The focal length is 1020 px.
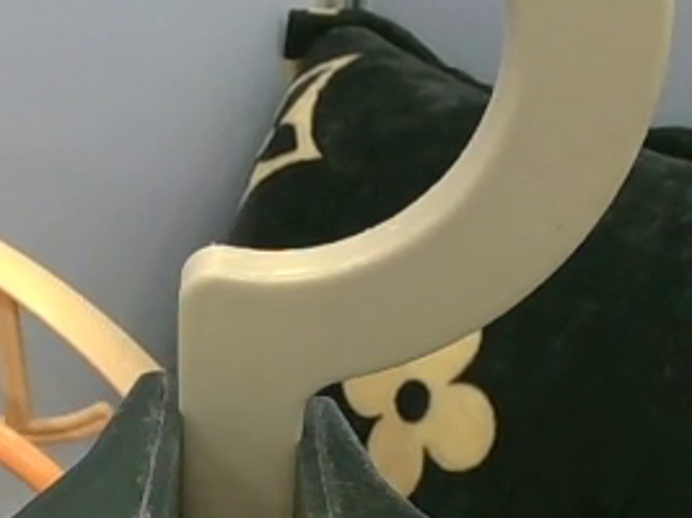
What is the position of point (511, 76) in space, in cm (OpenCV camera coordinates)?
(1.6, -1.8, 10.3)

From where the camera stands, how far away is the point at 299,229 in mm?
671

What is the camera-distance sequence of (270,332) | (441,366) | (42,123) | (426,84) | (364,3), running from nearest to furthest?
(270,332) < (441,366) < (42,123) < (426,84) < (364,3)

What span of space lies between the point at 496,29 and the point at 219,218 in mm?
264

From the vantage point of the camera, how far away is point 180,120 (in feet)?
2.493

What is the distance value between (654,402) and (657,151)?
0.217m

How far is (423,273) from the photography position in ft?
0.366

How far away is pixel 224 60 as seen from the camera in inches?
30.43

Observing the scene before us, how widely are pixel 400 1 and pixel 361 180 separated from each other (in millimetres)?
227

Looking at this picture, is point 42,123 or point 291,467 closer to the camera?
point 291,467

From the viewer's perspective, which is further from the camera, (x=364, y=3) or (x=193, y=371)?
(x=364, y=3)

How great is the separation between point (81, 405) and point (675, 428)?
466 millimetres

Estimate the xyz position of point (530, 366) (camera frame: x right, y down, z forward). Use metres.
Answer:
(0.097, 0.058, 0.553)

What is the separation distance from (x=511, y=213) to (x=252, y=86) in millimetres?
720

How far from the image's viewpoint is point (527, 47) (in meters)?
0.101

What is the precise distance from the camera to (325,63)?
0.766 m

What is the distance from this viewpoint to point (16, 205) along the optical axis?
0.670 metres

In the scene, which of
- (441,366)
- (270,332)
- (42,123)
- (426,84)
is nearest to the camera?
(270,332)

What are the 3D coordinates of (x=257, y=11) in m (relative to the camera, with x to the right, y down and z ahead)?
(-0.069, -0.191, 0.783)

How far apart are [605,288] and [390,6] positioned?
1.207 ft

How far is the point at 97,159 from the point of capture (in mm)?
710

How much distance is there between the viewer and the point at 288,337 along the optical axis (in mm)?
114

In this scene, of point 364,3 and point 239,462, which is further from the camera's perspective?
point 364,3
